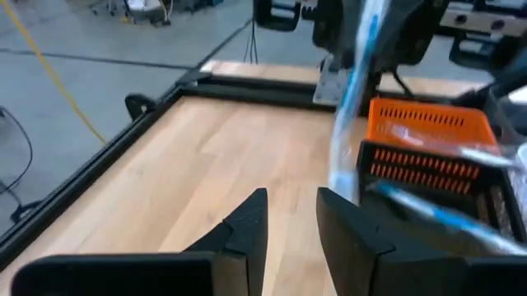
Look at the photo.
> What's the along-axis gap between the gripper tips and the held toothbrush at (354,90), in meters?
0.042
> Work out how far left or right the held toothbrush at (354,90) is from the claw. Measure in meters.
right by 0.035
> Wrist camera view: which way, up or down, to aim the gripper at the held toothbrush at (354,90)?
up
